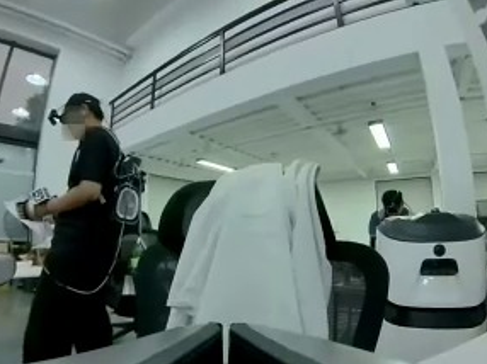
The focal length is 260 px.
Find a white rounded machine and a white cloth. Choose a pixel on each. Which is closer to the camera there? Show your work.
White rounded machine: pixel (436, 264), depth ~ 93.4 cm
White cloth: pixel (251, 250), depth ~ 39.6 cm
Compare the depths: 39.6 < 93.4
Closer: white cloth
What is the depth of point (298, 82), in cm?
232.7
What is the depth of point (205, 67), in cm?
331.0
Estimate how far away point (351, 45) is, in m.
2.01
